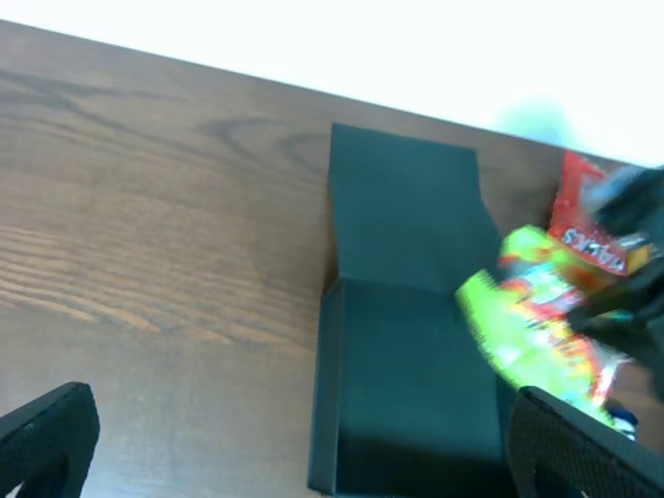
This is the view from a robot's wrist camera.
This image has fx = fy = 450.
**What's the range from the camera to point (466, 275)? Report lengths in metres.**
Roughly 0.459 metres from the viewpoint.

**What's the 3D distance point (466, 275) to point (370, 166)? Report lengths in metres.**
That's roughly 0.190 metres.

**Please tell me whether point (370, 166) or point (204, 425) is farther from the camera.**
The farther one is point (370, 166).

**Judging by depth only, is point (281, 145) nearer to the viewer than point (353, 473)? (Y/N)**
N

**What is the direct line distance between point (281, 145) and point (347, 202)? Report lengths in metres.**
About 0.119 metres, straight-line.

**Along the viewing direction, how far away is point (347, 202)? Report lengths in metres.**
Looks like 0.510 metres.

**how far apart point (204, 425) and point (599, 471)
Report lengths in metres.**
Around 0.397 metres.

